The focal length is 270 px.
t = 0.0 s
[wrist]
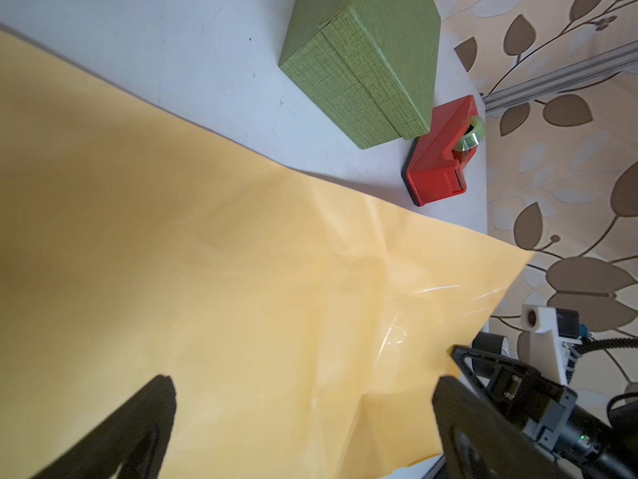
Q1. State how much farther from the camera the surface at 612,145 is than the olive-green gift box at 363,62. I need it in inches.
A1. 16.4

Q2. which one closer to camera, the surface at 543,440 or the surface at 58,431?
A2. surface at 58,431

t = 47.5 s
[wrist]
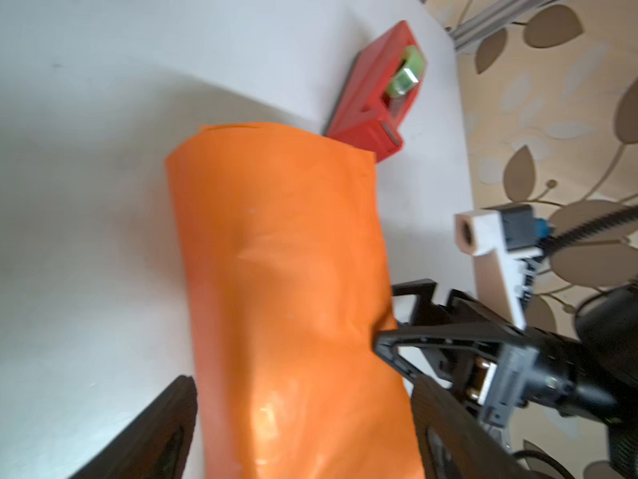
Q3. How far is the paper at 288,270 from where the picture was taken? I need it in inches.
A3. 5.7

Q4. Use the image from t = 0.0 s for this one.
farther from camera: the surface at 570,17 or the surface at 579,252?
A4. surface at 579,252

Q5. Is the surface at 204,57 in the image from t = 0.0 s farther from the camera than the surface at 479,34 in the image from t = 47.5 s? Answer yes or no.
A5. No.

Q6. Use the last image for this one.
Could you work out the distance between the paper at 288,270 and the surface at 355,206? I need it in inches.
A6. 2.6

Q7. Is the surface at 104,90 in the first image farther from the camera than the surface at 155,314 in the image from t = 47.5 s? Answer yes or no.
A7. No.

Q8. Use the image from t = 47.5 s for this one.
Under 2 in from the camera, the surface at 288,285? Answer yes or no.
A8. No.

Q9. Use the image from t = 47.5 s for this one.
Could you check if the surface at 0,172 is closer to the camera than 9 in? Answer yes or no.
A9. Yes.

